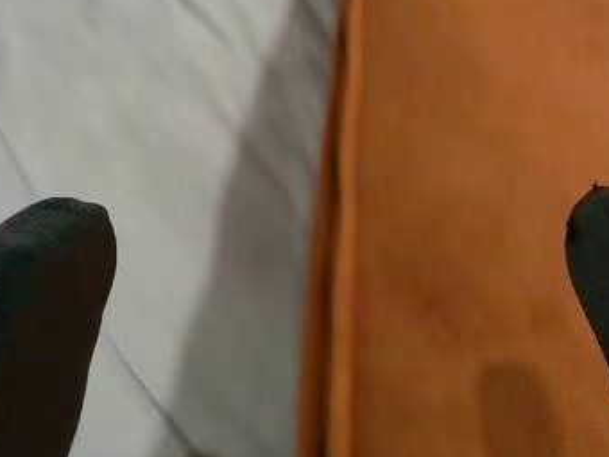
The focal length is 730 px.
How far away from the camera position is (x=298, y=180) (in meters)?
0.290

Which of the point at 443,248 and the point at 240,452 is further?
the point at 240,452

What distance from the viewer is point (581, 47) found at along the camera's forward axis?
0.791 feet

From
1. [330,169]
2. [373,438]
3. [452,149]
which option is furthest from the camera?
[330,169]

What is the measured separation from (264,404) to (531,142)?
12.3cm

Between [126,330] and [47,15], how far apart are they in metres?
0.120

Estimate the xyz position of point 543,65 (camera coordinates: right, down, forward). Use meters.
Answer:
(0.078, -0.053, 0.235)

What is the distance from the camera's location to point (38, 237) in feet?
0.270

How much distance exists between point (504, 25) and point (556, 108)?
41 millimetres

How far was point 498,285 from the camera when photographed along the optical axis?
19.3 centimetres

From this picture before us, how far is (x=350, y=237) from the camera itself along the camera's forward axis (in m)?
0.234

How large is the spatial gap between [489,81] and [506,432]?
0.113 metres

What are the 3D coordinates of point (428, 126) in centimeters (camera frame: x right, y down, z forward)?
(4.1, -3.3, 23.7)

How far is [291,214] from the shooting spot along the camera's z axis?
0.283m

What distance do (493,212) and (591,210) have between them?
110 millimetres

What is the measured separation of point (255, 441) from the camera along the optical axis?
0.819 feet

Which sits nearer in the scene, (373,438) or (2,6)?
(373,438)

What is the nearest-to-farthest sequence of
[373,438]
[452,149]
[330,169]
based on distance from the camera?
[373,438], [452,149], [330,169]

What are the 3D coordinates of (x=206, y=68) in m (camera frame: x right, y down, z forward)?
(-0.039, -0.064, 0.287)

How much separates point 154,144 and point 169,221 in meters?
0.030

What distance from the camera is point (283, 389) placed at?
259 mm

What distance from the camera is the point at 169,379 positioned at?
24.3 cm

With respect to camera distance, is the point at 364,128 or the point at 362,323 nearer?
the point at 362,323
